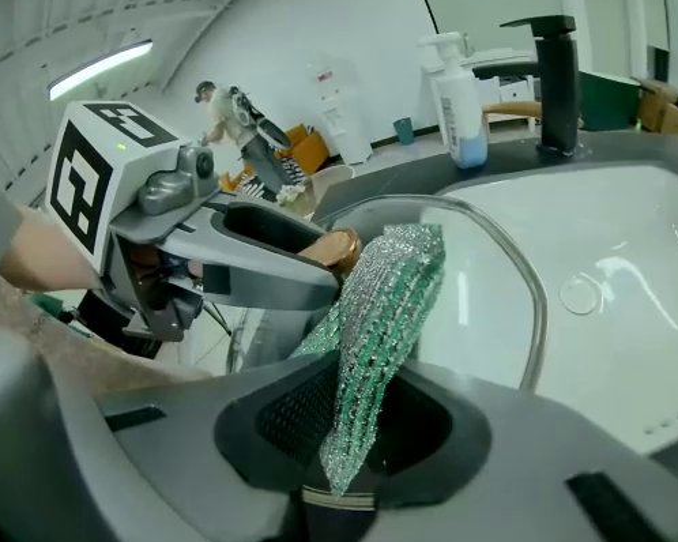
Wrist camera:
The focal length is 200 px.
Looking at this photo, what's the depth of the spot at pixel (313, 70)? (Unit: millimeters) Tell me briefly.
Estimated at 1684 millimeters.
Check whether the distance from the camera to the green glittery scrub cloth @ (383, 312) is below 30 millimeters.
nope
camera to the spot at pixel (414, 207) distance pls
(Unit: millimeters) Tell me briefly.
Its depth is about 233 millimeters.
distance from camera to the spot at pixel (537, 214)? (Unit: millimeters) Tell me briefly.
Maybe 160 millimeters.
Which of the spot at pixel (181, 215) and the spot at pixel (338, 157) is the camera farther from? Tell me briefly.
The spot at pixel (338, 157) lies farther out.
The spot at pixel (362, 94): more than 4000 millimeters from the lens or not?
nope
